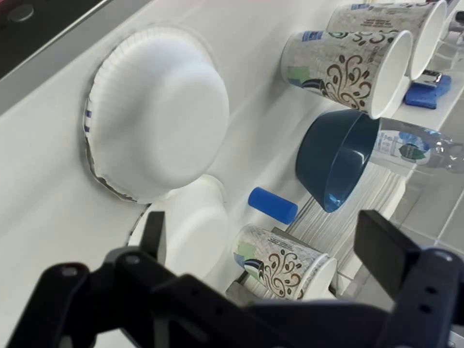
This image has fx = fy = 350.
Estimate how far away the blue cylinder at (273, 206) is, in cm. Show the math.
True span ≈ 6.7 cm
Edges: (250, 195), (295, 216)
Apparent span = √((295 − 250)² + (216 − 195)²) = 50 px
Depth = focal length × true span ÷ apparent span = 350 × 6.7 ÷ 50 = 46.9 cm
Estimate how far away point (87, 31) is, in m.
0.256
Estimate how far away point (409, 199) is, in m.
0.772
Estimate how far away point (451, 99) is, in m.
0.910
